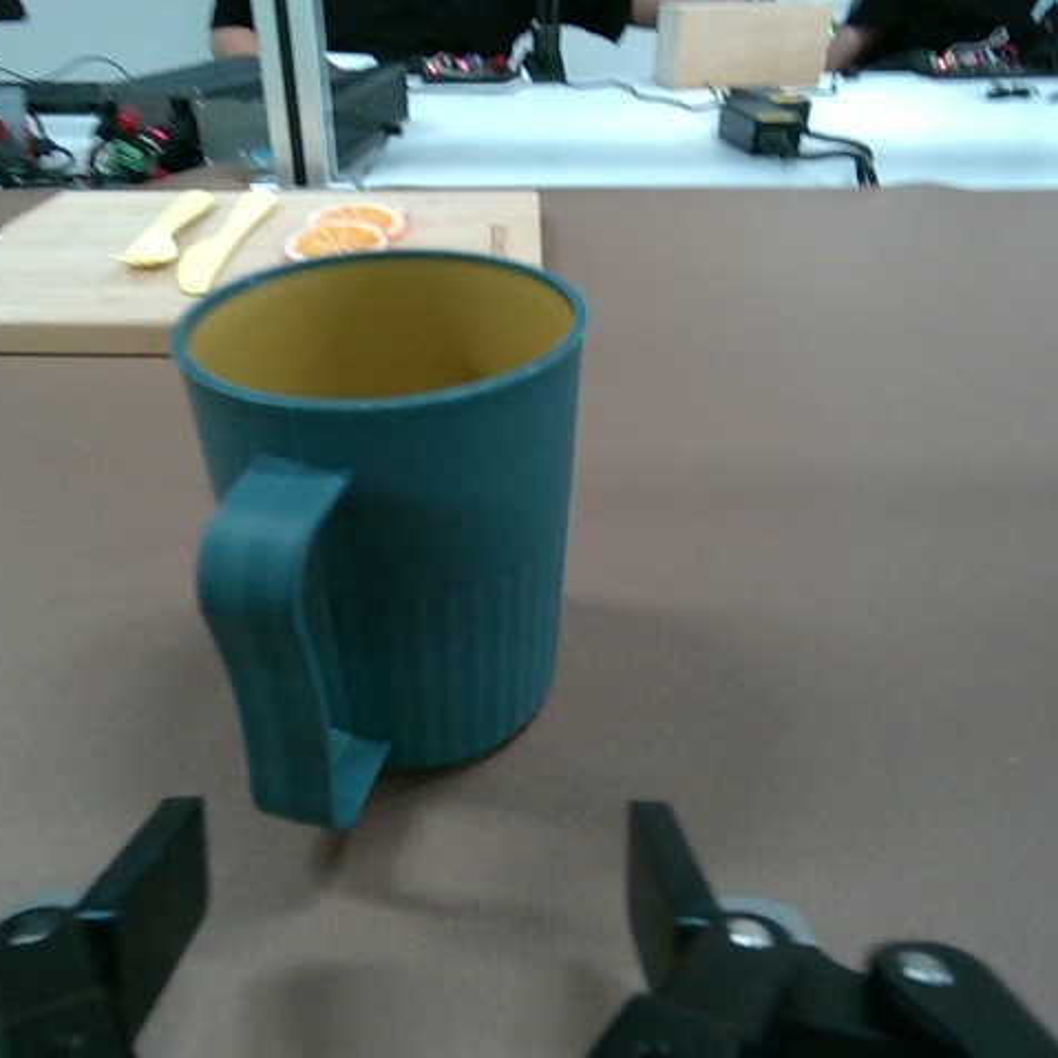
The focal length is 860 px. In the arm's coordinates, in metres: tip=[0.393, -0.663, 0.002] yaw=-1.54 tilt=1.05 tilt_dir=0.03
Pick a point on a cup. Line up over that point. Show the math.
Cup: pixel (387, 520)
Where the gripper would land: (418, 900)
Gap right in the picture ~ -0.003 m
Gap up in the picture ~ 0.026 m
Picture right, in the arm's axes = (cos(yaw), sin(yaw)) = (cos(-1.54), sin(-1.54)) = (0.031, -1.000)
Picture up, in the arm's axes = (-sin(yaw), cos(yaw)) = (1.000, 0.031)
Move = gap right * picture right + gap up * picture up = -0.003 * (0.031, -1.000) + 0.026 * (1.000, 0.031) = (0.026, 0.004) m
Target = tip + move = (0.393, -0.663) + (0.026, 0.004) = (0.419, -0.659) m
Distance to move = sqrt(0.026**2 + 0.004**2) = 0.026 m
Already lined up (within 0.02 m)? 0.026 >= 0.02, so no
